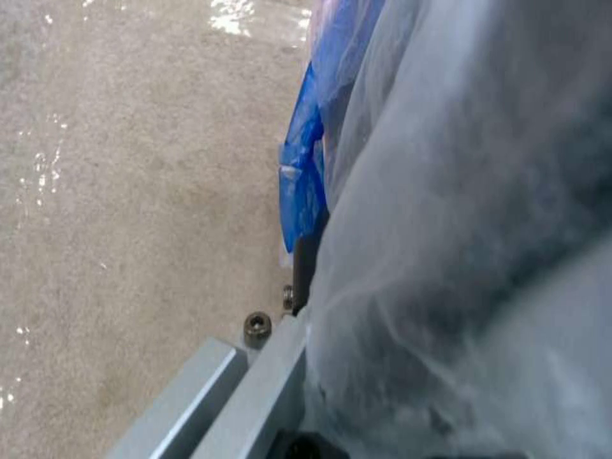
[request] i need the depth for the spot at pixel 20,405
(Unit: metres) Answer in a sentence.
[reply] The z-distance from the camera to the spot at pixel 20,405 is 0.271 metres.
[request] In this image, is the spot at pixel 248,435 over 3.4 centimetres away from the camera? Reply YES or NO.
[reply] YES
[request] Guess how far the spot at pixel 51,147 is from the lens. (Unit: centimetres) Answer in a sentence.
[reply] In this image, the depth of the spot at pixel 51,147 is roughly 30.4 centimetres.
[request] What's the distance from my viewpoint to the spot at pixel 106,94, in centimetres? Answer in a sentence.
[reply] From where the picture was taken, the spot at pixel 106,94 is about 32.1 centimetres away.
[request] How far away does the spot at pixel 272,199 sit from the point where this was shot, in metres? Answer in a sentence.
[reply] The spot at pixel 272,199 sits 0.324 metres from the camera.
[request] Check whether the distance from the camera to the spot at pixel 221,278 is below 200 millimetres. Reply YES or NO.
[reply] NO
